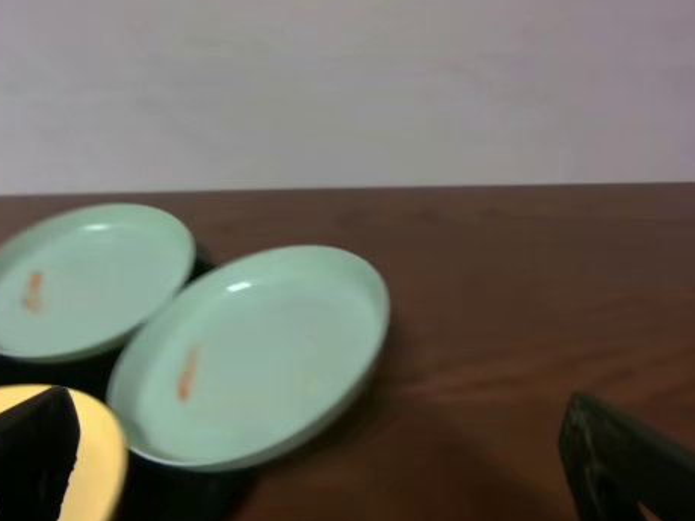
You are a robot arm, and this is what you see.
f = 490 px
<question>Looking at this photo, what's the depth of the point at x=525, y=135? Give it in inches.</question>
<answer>About 23.4 inches from the camera.</answer>
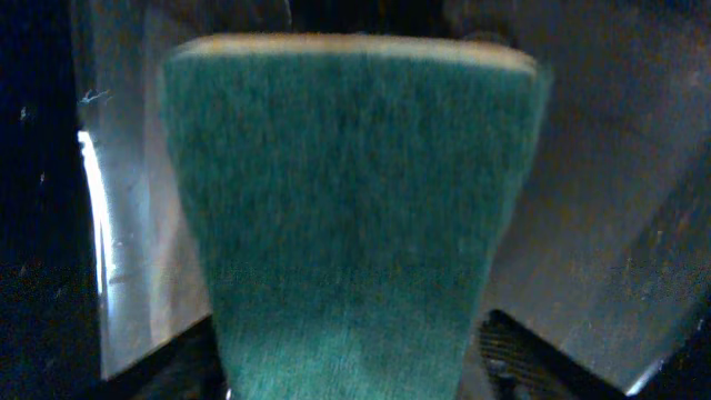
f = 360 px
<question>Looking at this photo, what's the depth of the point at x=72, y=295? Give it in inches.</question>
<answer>About 3.8 inches from the camera.</answer>
